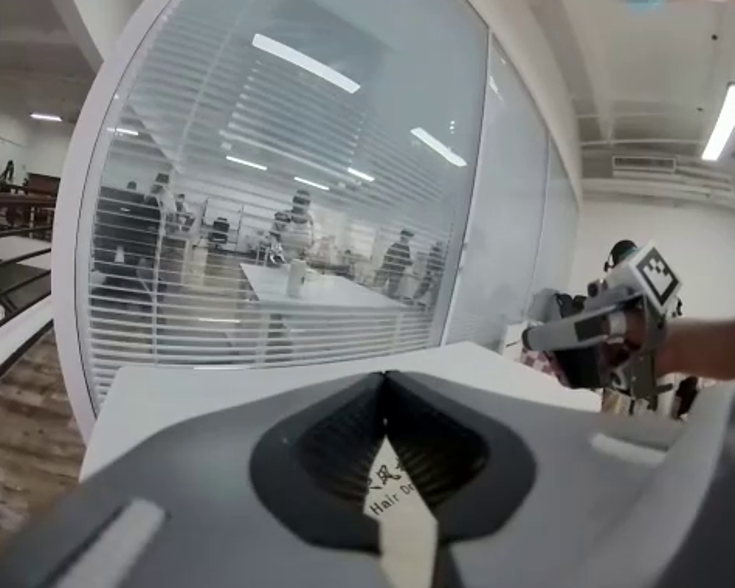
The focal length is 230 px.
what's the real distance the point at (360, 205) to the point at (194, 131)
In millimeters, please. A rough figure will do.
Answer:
412 millimetres
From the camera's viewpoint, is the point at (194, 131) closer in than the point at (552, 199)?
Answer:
yes
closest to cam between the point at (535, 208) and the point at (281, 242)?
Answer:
the point at (281, 242)
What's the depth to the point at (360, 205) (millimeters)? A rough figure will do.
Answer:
577 millimetres
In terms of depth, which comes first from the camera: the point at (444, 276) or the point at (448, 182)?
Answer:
the point at (448, 182)
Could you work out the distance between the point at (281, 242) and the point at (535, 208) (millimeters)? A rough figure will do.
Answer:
1538 millimetres
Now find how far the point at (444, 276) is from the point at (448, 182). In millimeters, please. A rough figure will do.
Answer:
342 millimetres
